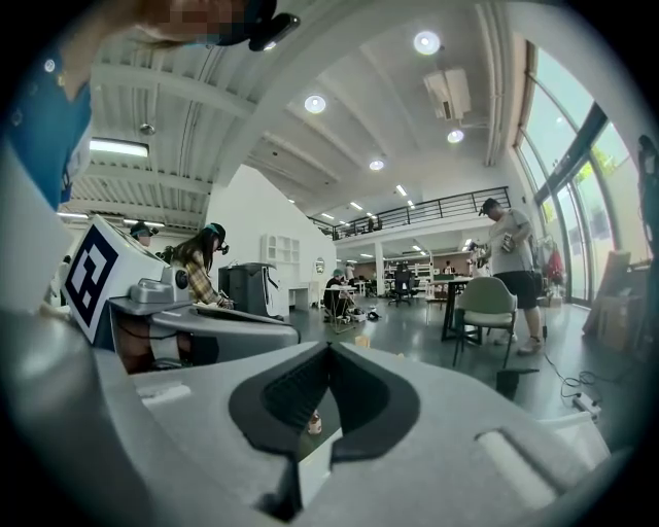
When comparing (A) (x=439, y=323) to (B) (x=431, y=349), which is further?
(A) (x=439, y=323)

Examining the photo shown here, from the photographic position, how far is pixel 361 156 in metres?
5.980

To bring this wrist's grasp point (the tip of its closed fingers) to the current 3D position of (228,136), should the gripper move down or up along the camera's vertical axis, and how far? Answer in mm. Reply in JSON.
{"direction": "up", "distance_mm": 1667}

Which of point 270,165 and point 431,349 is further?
point 270,165

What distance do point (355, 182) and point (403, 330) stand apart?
7291mm

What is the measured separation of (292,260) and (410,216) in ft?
17.243

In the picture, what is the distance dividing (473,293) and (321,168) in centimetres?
731.7

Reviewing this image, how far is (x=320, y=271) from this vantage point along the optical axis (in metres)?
4.916

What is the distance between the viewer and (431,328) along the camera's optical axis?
80.03 inches

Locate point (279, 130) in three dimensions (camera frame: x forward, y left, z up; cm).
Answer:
(440.7, 186.7, 485.8)

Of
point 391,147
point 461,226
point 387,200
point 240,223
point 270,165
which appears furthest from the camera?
point 387,200

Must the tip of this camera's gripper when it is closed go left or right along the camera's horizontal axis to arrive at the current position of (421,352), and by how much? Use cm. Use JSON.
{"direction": "right", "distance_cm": 96.6}

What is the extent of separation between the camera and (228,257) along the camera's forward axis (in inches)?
97.84

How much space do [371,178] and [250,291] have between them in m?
7.300

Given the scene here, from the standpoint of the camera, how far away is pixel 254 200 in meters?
3.259

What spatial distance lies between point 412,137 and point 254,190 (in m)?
5.989

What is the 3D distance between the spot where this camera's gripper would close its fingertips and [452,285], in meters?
2.050

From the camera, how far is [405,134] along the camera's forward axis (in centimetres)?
449.2

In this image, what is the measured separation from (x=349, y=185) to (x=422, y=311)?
6.770 metres

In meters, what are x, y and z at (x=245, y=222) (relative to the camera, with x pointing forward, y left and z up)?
(3.033, 1.844, 0.905)

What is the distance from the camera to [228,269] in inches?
84.00

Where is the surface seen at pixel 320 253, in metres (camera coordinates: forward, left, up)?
(5.000, 0.346, 0.362)

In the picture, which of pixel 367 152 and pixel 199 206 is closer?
pixel 199 206

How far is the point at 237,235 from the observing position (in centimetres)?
279.1

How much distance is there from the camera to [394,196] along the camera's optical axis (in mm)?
7801

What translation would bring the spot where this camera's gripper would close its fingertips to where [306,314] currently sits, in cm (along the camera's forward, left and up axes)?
(332.9, 56.7, -108.1)

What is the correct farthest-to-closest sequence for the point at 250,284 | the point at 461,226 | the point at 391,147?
the point at 391,147 > the point at 461,226 > the point at 250,284
